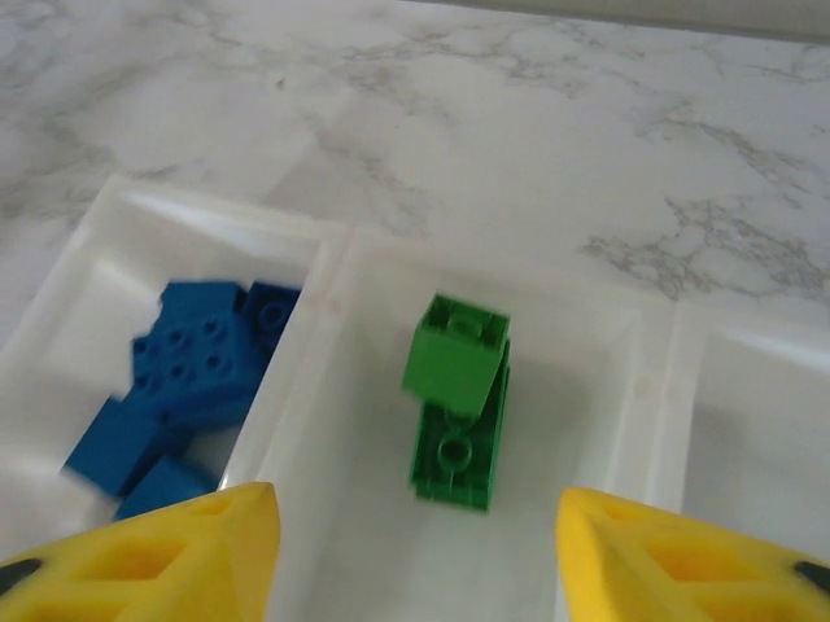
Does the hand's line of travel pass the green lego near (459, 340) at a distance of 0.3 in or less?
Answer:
No.
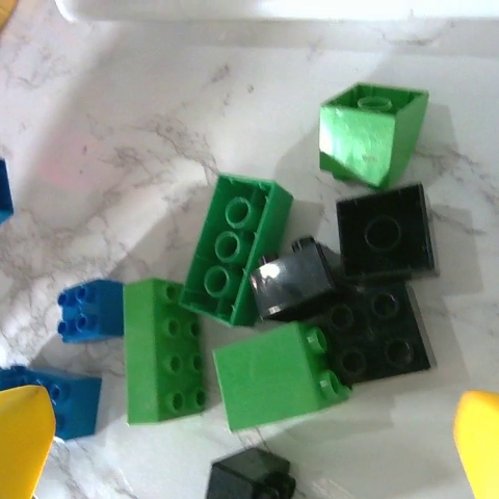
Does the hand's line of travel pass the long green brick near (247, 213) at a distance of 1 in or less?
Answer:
Yes.
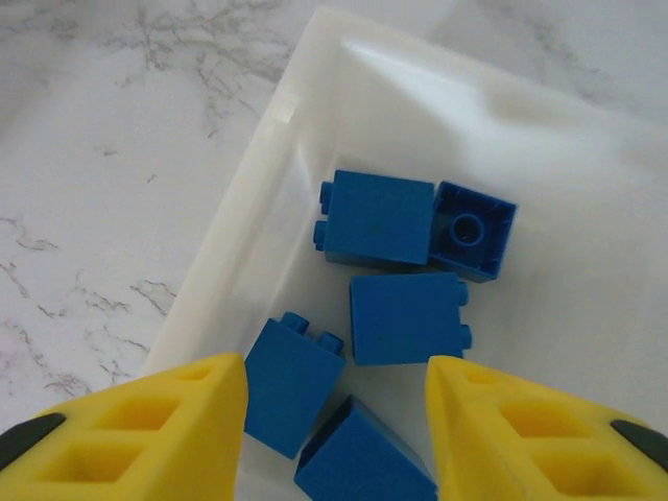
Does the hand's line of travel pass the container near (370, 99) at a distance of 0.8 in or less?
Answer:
No.
